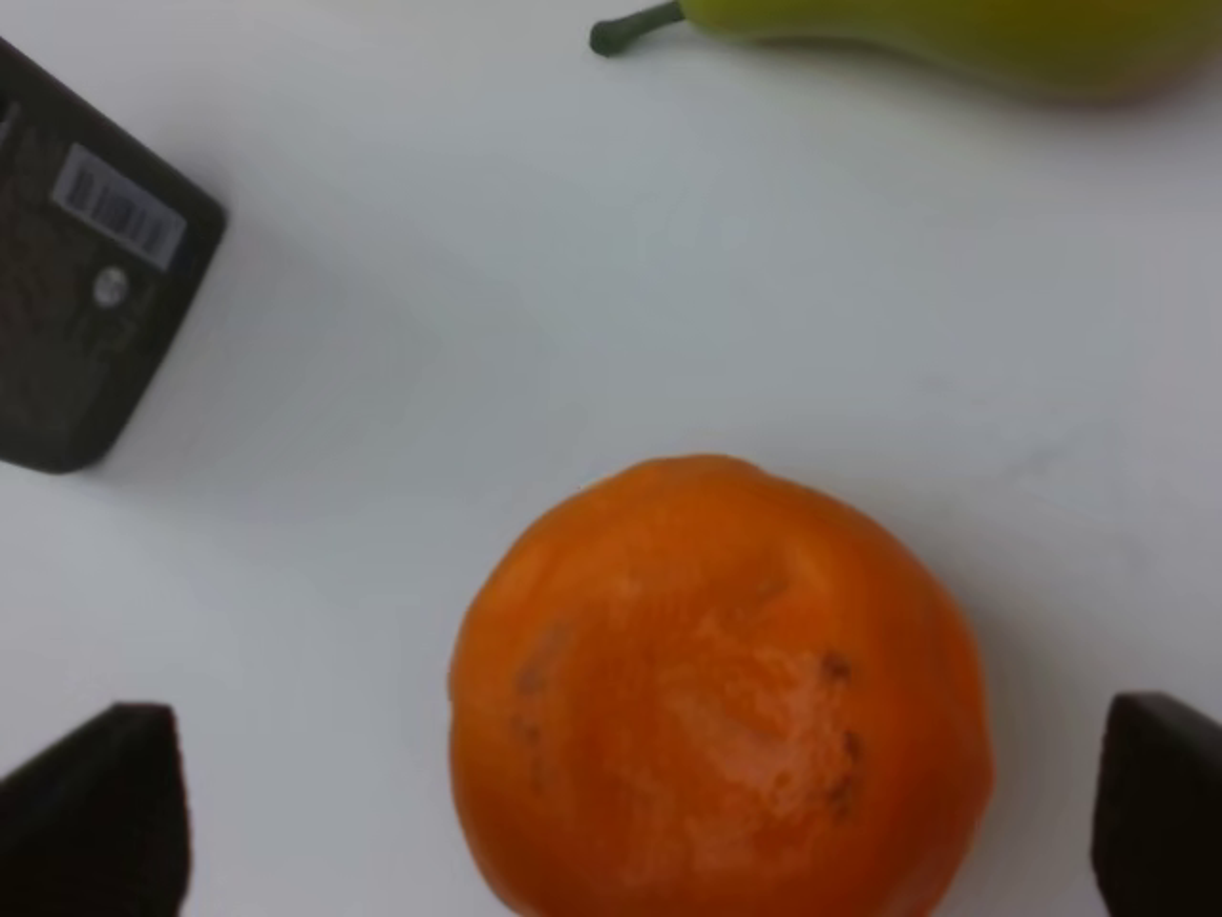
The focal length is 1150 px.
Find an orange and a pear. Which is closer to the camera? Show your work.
Orange: at (724, 690), depth ≈ 13.7 cm
Pear: at (974, 35), depth ≈ 16.2 cm
Comparison: 13.7 < 16.2
Closer: orange
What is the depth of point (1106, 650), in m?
0.177
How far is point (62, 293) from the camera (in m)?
0.202
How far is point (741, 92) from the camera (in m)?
0.212
